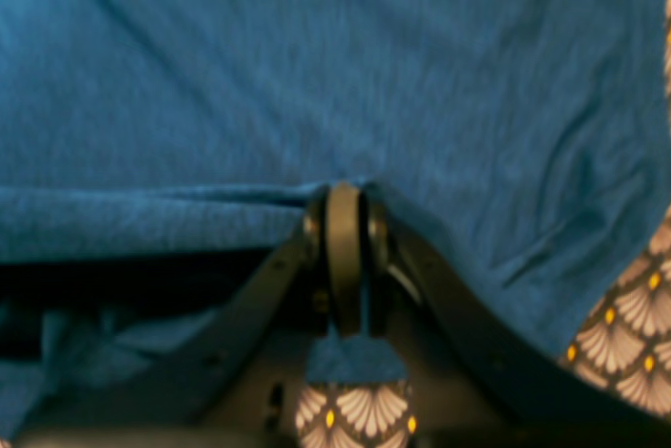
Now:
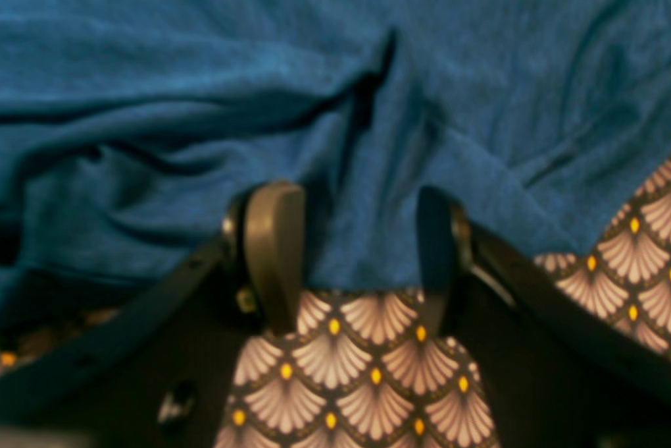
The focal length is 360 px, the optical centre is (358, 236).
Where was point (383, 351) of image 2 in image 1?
[376, 441]
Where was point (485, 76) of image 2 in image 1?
[467, 183]
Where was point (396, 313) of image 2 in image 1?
[388, 405]
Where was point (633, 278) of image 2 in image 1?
[611, 368]
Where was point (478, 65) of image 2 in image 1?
[461, 174]
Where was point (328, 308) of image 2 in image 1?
[325, 401]
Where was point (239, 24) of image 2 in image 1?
[246, 138]
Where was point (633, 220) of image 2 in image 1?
[608, 311]
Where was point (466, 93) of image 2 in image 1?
[451, 199]
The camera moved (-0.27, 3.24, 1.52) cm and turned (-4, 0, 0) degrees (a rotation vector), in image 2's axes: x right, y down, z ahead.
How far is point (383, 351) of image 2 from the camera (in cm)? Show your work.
In image 1: (376, 441)
Lens distortion: small
With the camera's turn undone = (376, 441) rotated by (4, 0, 0) degrees = (375, 409)
Disparity in y = 409 - 351 = 58 px
Pixels from centre = 409 - 236 = 173 px
Depth = (focal length · move down - pixels from centre · move ahead) / disparity = (360 · 3.24 - 173 · 1.52) / 58 = (1166.4 - 262.96) / 58 = 903.44 / 58 = 15.6 cm
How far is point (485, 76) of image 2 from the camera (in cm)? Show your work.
In image 1: (467, 183)
Lens distortion: small
With the camera's turn undone = (467, 183) rotated by (4, 0, 0) degrees = (468, 157)
Disparity in y = 157 - 76 = 81 px
Pixels from centre = 157 - 236 = -79 px
Depth = (focal length · move down - pixels from centre · move ahead) / disparity = (360 · 3.24 - (-79) · 1.52) / 81 = (1166.4 - (-120.08)) / 81 = 1286.48 / 81 = 15.9 cm
